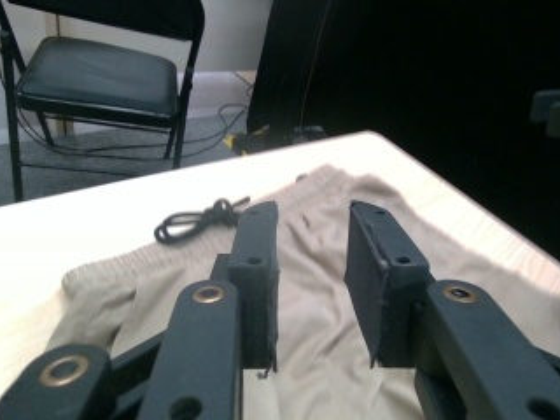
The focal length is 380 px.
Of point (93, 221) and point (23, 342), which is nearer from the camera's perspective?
point (23, 342)

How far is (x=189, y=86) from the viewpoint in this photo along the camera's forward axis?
107.7cm

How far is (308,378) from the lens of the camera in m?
0.283

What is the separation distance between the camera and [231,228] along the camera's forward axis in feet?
1.256

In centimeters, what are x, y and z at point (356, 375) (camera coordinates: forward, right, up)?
(30.0, 6.0, -13.1)

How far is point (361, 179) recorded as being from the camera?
503mm

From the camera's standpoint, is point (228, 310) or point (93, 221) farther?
point (93, 221)

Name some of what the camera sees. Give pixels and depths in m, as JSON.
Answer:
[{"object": "drawstring", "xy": [198, 217], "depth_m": 0.374}, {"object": "shorts", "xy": [475, 254], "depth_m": 0.491}]

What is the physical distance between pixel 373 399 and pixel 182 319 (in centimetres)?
27.5

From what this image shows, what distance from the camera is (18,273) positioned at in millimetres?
294

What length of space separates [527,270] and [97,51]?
1217mm

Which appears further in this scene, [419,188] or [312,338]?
[419,188]

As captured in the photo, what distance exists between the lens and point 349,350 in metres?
0.312

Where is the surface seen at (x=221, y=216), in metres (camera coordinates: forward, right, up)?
(0.381, -0.059, -0.006)

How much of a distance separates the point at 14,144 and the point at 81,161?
1.241 ft

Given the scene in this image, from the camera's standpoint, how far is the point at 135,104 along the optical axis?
0.986 metres

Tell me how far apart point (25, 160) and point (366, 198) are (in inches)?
50.49

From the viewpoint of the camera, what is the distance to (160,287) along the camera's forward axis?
0.963 ft
